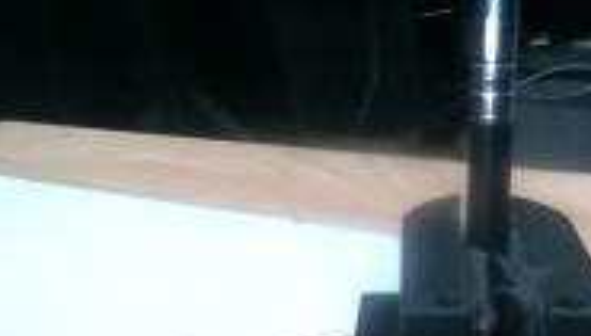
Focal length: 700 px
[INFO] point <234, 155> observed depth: 46.4cm
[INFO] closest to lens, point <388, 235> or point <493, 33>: point <493, 33>
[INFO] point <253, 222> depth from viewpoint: 33.8cm
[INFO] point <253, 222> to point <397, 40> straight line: 119.7cm
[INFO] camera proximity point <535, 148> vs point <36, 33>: point <36, 33>
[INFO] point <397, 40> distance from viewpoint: 147.4cm
